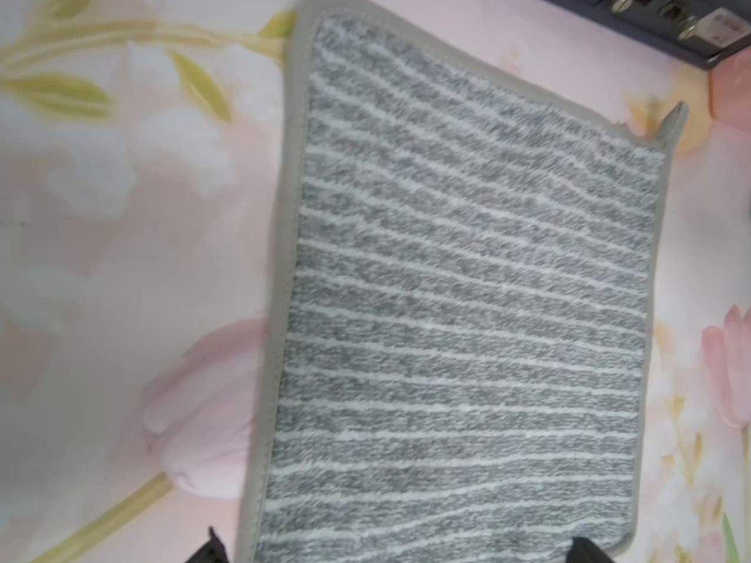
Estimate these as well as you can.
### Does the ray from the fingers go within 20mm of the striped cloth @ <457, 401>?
No

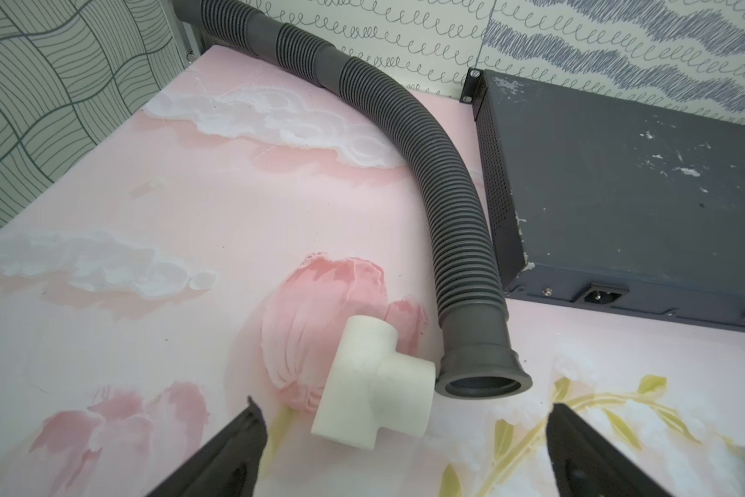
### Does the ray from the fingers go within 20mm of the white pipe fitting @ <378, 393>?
No

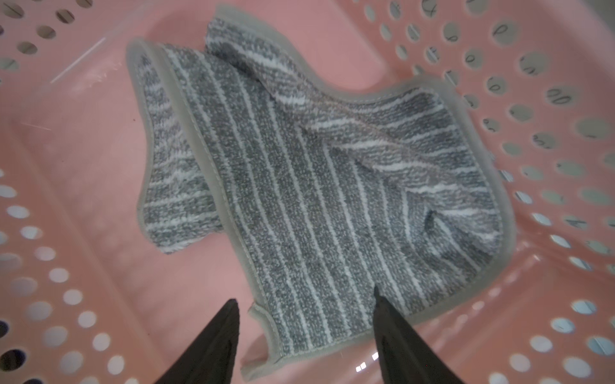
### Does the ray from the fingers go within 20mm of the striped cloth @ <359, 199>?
No

